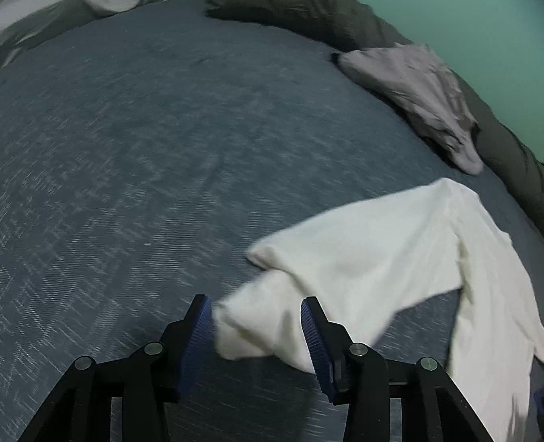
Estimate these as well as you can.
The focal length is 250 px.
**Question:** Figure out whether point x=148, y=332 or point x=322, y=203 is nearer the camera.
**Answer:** point x=148, y=332

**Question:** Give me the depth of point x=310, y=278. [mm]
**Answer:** 157 mm

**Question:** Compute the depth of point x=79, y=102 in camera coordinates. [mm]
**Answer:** 197 mm

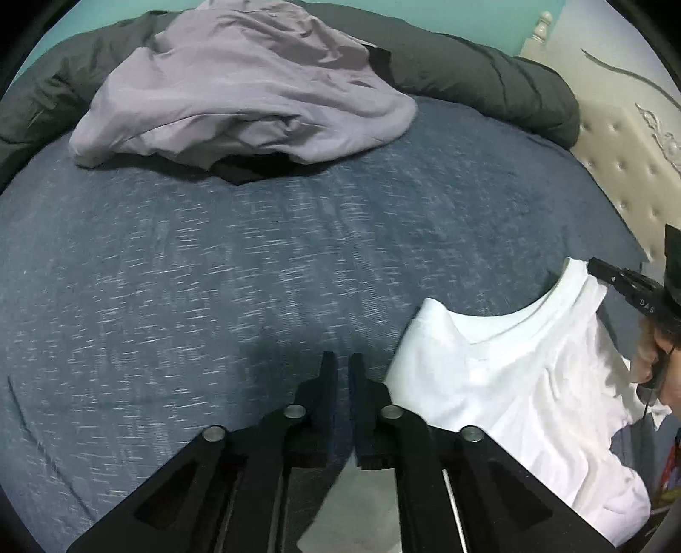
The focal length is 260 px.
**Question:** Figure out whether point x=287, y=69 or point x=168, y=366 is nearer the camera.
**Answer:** point x=168, y=366

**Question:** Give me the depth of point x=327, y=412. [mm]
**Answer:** 79 mm

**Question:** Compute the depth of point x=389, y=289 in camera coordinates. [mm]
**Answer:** 189 mm

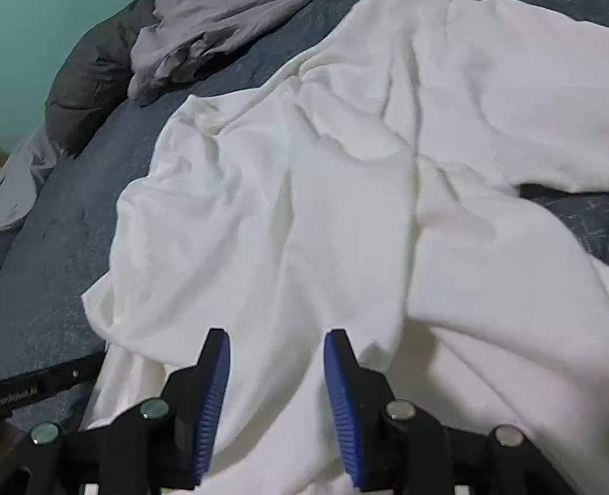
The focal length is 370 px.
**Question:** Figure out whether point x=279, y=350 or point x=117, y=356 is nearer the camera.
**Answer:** point x=279, y=350

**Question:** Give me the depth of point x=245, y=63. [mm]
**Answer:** 461 mm

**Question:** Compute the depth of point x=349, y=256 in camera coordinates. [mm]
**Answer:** 166 mm

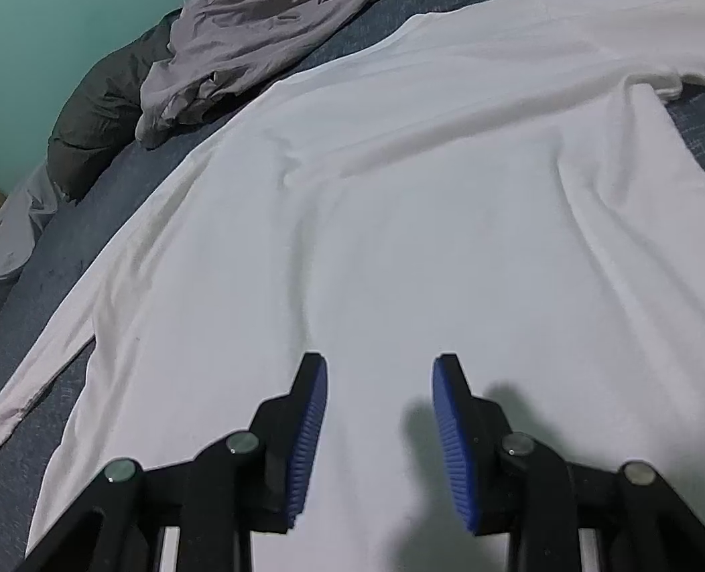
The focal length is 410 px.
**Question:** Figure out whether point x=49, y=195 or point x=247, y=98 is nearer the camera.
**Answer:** point x=247, y=98

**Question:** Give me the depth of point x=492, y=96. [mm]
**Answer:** 221 mm

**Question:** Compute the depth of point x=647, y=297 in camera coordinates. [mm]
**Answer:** 118 mm

